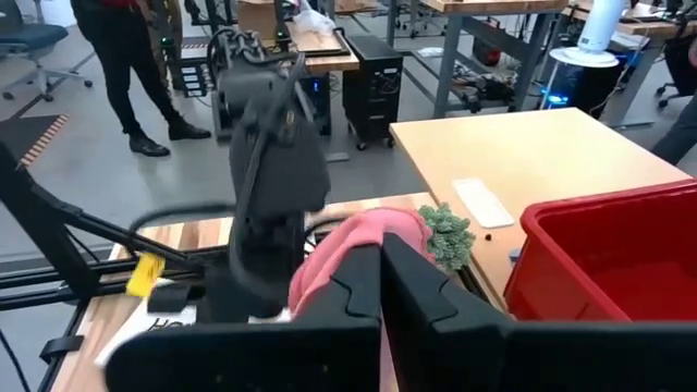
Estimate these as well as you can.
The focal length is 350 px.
Q: Would you say point x=413, y=250 sits under 0.07 m away from the camera? (Y/N)
A: N
Q: What's the camera depth reading for point x=183, y=196 in m? Use a full sentence.
A: In this image, the depth of point x=183, y=196 is roughly 2.14 m.
Q: Is it point x=332, y=122 or point x=242, y=124 that's farther from the camera? Use a full sentence.
A: Depth comparison of point x=332, y=122 and point x=242, y=124: the farther is point x=332, y=122.
